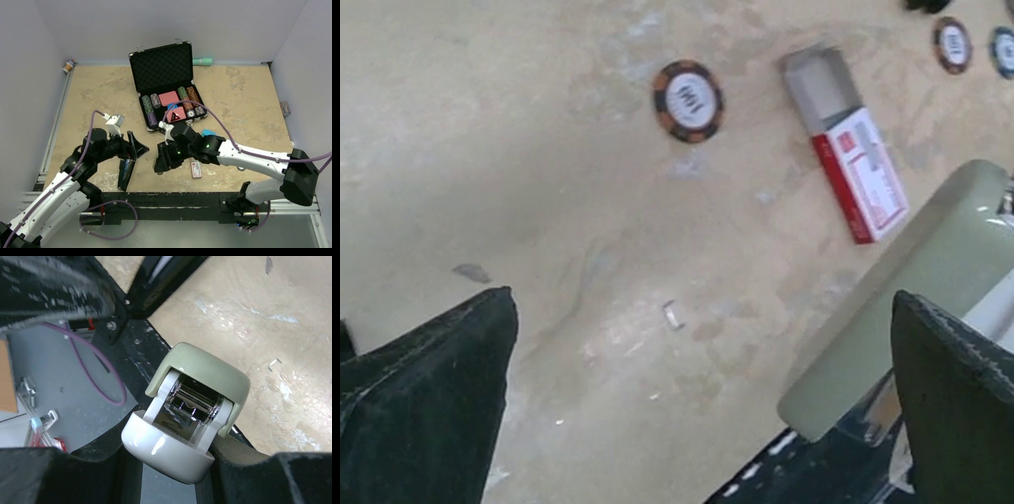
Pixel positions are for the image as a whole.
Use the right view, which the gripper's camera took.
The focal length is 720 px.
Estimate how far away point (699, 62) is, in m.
0.351
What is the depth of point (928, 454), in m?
0.120
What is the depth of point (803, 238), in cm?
38.1
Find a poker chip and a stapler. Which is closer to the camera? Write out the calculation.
Poker chip: pixel (688, 101), depth ≈ 34.1 cm
Stapler: pixel (949, 282), depth ≈ 17.2 cm
Compare the depths: 17.2 < 34.1
Answer: stapler
